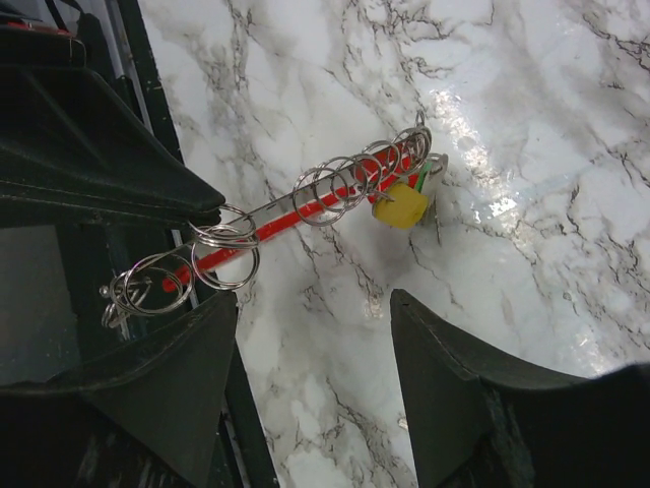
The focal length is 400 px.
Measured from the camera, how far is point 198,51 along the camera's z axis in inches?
13.74

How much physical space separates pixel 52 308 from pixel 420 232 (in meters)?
0.354

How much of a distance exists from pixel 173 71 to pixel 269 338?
25.4 centimetres

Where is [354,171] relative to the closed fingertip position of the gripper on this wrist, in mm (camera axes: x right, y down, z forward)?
(17, -50, 16)

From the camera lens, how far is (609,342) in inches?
8.16

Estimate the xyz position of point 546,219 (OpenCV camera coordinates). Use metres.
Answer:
(0.125, -0.015, 0.226)

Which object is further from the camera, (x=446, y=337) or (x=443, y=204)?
(x=443, y=204)

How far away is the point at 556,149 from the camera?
8.99 inches

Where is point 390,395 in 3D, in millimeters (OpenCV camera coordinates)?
(39, 93, 248)

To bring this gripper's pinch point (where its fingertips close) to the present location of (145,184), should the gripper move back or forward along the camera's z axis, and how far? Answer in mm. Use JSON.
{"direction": "back", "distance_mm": 21}

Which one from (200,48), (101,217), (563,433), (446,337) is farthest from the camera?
(200,48)

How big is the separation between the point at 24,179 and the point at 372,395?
0.214 m

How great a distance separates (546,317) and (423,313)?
5.65 inches

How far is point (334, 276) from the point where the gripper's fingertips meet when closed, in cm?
12.4

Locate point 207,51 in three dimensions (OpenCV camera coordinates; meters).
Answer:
(-0.105, -0.169, 0.345)

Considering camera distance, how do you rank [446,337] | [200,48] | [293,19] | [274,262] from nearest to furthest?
[446,337]
[274,262]
[293,19]
[200,48]

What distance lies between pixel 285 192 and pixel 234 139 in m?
0.069

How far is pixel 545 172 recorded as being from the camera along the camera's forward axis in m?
0.229

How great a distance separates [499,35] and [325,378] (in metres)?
0.248

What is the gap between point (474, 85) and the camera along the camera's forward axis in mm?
251

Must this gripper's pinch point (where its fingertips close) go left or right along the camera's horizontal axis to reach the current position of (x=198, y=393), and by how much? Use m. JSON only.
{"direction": "left", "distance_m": 0.028}

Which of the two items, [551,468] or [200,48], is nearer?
[551,468]

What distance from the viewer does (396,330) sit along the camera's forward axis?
0.438ft

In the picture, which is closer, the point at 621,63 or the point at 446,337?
the point at 446,337

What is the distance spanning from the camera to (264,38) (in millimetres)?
321

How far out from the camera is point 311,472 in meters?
0.262

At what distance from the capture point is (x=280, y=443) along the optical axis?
0.273 m
